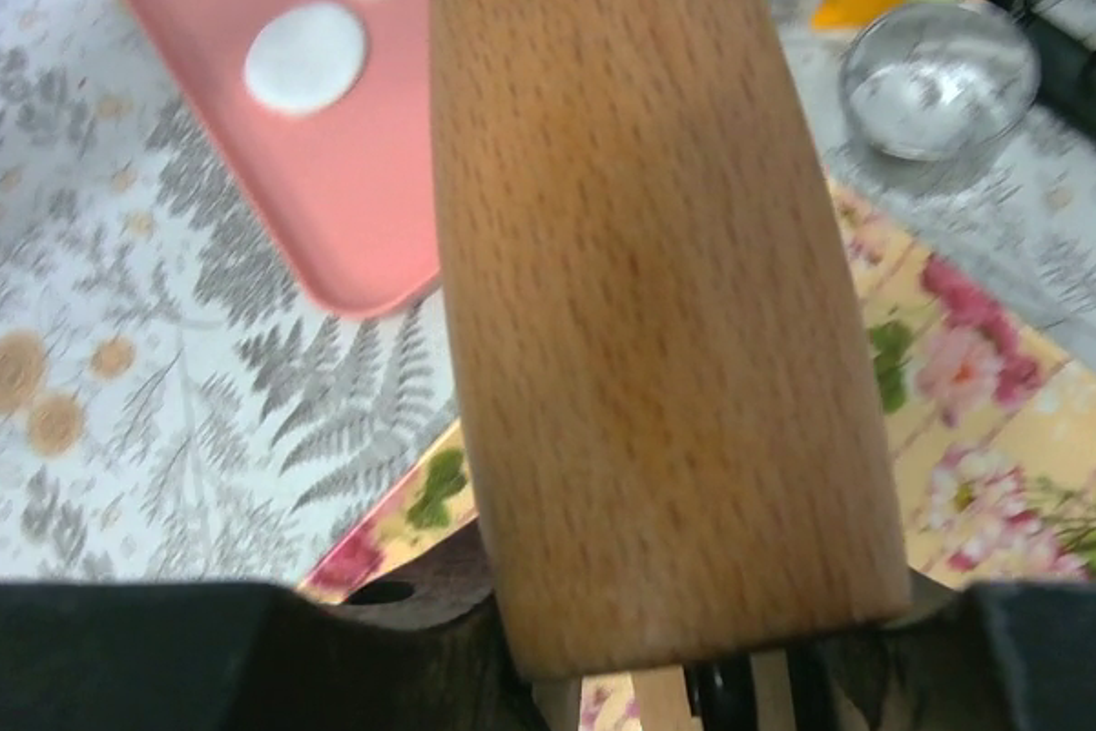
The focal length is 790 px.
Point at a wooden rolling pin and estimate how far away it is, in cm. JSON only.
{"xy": [657, 267], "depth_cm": 6.8}
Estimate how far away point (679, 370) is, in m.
0.07
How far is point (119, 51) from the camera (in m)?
0.41
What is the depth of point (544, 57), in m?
0.07
